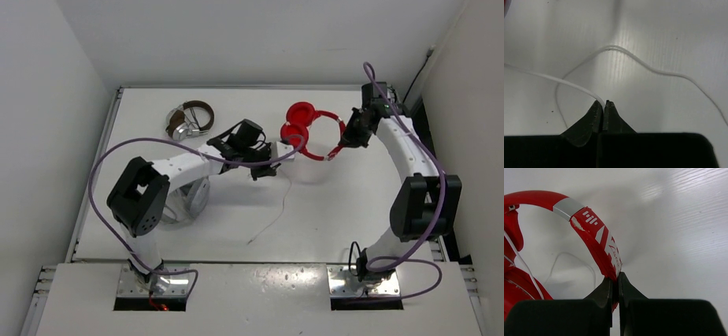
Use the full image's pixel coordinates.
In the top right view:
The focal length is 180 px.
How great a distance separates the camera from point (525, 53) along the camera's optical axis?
25.1cm

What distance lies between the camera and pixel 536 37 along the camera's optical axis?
0.250 metres

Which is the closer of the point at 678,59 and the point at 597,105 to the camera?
the point at 597,105

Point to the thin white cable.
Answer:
[657,71]

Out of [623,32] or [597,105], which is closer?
[597,105]

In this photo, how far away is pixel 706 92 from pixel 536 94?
9.00 inches

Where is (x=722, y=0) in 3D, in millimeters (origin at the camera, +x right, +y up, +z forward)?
(137, 108, 233)

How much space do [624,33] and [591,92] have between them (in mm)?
90

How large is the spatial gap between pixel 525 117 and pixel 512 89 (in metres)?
0.043

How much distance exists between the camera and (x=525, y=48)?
251mm

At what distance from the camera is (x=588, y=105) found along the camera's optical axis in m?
0.246

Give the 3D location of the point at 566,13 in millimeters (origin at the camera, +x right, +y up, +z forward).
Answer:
(-68, 97, 247)

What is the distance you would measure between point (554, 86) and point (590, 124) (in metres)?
0.171

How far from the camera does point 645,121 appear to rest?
0.240m

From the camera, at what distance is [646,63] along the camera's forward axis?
240mm

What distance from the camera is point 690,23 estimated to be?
0.236 metres

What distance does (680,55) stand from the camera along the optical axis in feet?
0.777
